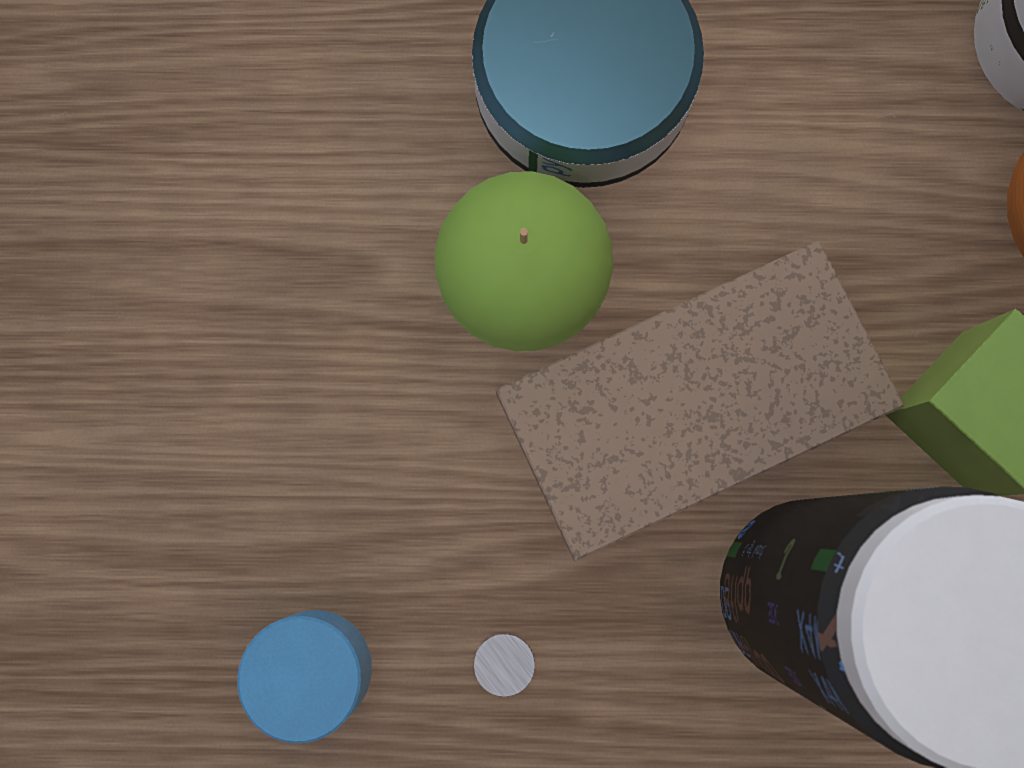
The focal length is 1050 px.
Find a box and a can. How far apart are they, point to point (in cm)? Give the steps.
Box: at (697, 400), depth ~ 37.8 cm
Can: at (586, 83), depth ~ 37.9 cm
Difference across the image ~ 12.1 cm
Depth difference = 37.9 - 37.8 = 0.1 cm
Total distance = sqrt(difference across the image**2 + depth difference**2) = sqrt(12.1**2 + 0.1**2) = 12.1 cm
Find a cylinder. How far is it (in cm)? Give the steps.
Pixel: (304, 676)
Edges: (254, 724), (353, 625)
Apparent span = sqrt((353 - 254)**2 + (724 - 625)**2) = 140 px
Real span ~ 4.6 cm
Depth = focal length * real span / apparent span = 1050 * 4.6 / 140 = 34.5 cm
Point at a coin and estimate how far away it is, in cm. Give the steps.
Pixel: (504, 665)
Edges: (504, 633), (504, 696)
Apparent span = 696 - 633 = 63 px
Real span ~ 2.3 cm
Depth = focal length * real span / apparent span = 1050 * 2.3 / 63 = 38.3 cm
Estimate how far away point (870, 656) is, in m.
0.236
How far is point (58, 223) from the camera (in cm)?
41.0
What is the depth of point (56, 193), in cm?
41.2
